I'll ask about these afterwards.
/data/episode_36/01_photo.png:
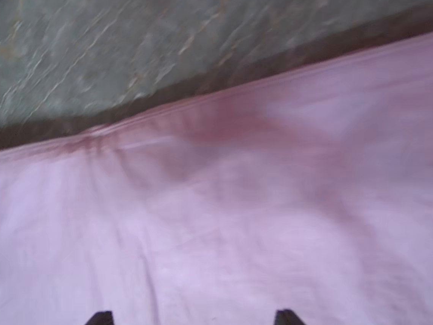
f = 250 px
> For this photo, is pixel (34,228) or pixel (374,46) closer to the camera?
Pixel (374,46).
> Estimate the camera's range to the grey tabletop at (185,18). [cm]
14.7 cm.
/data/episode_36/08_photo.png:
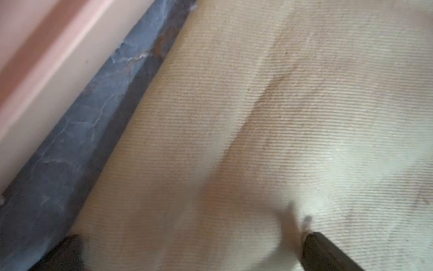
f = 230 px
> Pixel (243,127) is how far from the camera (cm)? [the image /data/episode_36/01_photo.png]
14.9 cm.
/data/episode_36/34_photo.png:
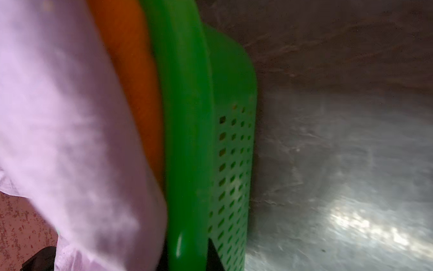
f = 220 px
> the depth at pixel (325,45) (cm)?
14.4 cm.
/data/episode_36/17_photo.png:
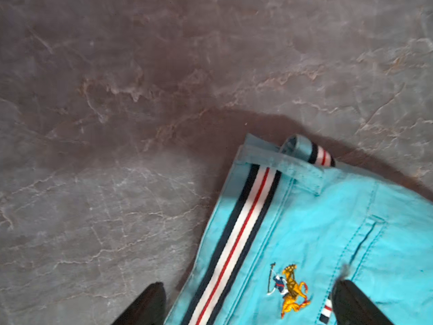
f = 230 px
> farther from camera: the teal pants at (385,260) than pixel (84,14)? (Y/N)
N.
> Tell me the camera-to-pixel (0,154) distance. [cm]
16.9 cm.
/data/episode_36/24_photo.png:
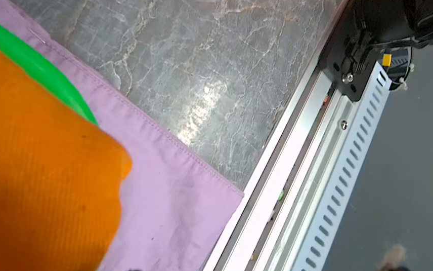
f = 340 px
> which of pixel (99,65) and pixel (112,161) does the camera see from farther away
Pixel (99,65).
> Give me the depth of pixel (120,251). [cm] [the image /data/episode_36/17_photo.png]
16.9 cm.
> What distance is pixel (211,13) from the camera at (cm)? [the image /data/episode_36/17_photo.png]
16.1 cm.
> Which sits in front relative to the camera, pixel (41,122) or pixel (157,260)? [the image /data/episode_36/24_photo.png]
Pixel (41,122).
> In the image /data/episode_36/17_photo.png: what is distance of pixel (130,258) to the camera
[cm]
16.9 cm.
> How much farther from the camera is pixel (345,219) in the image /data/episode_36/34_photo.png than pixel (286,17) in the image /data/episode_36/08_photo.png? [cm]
5.9 cm.
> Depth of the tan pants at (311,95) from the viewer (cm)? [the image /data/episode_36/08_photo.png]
10.3 cm.
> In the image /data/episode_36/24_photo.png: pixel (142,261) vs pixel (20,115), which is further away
Pixel (142,261).
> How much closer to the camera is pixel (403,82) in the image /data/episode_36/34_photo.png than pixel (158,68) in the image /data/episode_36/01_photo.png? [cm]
2.5 cm.
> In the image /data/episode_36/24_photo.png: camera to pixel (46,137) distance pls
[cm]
10.9 cm.
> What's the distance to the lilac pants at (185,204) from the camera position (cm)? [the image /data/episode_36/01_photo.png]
15.1 cm.
